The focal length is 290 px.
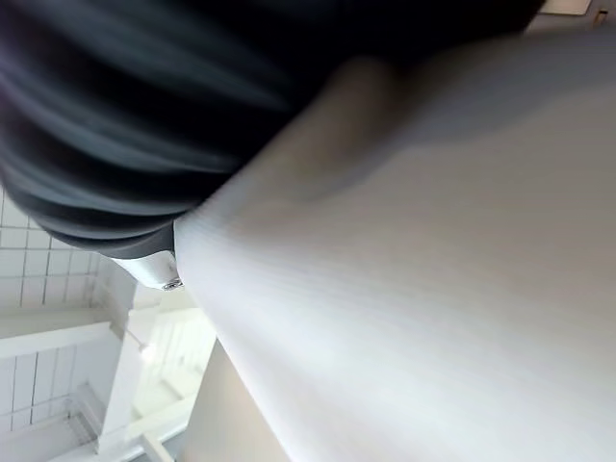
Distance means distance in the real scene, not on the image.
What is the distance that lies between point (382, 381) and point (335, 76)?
5.7 centimetres

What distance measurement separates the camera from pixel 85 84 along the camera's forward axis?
0.128 ft

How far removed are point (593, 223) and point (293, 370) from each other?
2.49 inches

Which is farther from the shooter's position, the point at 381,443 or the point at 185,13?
the point at 381,443

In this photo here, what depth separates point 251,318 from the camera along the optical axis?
0.074 metres

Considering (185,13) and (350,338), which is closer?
(185,13)

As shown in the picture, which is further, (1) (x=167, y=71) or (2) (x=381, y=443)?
(2) (x=381, y=443)

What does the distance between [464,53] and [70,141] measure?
0.221 feet

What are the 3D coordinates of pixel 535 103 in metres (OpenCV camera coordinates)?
(0.033, -0.020, 0.041)

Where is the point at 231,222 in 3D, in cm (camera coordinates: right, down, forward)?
(-1.5, -0.4, 6.2)

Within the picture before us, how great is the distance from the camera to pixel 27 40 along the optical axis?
0.117ft

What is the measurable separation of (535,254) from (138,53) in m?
0.065

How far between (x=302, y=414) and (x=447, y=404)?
0.038 metres

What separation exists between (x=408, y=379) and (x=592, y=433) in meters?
0.025

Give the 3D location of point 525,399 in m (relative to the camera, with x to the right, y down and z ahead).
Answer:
(0.036, 0.025, 0.047)

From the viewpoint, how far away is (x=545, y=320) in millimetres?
46

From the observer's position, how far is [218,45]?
0.039m

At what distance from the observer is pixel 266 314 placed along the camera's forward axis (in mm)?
69

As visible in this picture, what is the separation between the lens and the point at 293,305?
60mm

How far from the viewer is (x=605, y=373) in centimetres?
3.9

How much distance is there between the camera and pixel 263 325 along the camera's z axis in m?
0.072
